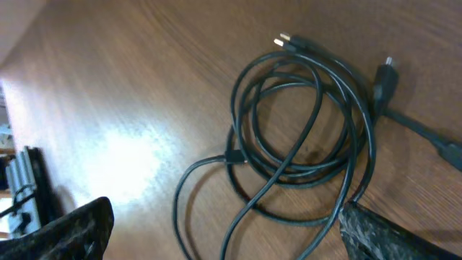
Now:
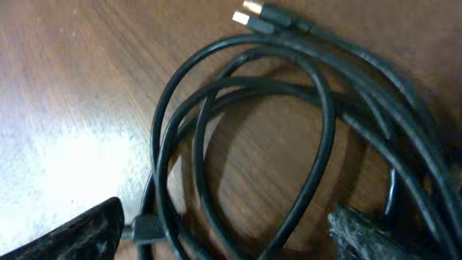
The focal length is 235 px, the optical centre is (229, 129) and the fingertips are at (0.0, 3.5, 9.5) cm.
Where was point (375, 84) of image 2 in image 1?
[341, 77]
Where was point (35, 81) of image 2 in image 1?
[140, 88]
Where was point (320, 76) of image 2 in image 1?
[315, 72]
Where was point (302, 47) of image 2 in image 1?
[309, 58]
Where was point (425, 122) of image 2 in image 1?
[362, 94]
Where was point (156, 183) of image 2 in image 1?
[235, 132]
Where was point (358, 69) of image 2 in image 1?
[335, 69]
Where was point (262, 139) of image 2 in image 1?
[287, 109]
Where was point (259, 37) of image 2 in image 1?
[286, 54]
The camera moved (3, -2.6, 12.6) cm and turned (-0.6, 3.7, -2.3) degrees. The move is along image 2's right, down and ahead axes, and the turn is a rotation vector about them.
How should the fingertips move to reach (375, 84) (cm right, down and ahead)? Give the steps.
Same point in image 1: (341, 77)
Lens distortion: small
With the camera's turn undone = (341, 77) rotated by (0.6, -3.7, 2.3) degrees = (325, 80)
Disparity in x = 325 - 375 = -50 px
Pixels from centre = 325 - 229 = 96 px
Depth = (focal length * move right - pixels from centre * move ahead) / disparity = (235 * 3 - 96 * 12.6) / (-50) = (705 - 1209.6) / (-50) = -504.6 / (-50) = 10.1 cm
Right of the camera = (x - centre x) * depth / focal length = (375 - 229) * 10.1 / 235 = 6.3 cm
Down from the camera = (y - centre y) * depth / focal length = (84 - 129) * 10.1 / 235 = -1.9 cm
From the fingertips = (right, down, depth) - fingertips = (6.3, -1.9, 10.1) - (0.0, 3.5, 9.5) = (6.3, -5.4, 0.6) cm
Between the fingers? no
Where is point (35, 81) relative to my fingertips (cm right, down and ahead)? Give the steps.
Same point in image 1: (140, 88)
Lens distortion: small
With the camera's turn undone = (140, 88) rotated by (0.6, -3.7, 2.3) degrees = (124, 80)
Disparity in x = 124 - 35 = 89 px
Pixels from centre = 124 - 229 = -105 px
Depth = (focal length * move right - pixels from centre * move ahead) / disparity = (235 * 3 - (-105) * 12.6) / 89 = (705 - (-1323)) / 89 = 2028 / 89 = 22.8 cm
Right of the camera: about -19.1 cm
Down from the camera: about -4.7 cm
From the fingertips = (right, down, depth) - fingertips = (-19.1, -4.7, 22.8) - (0.0, 3.5, 9.5) = (-19.1, -8.2, 13.3) cm
Between the fingers? no
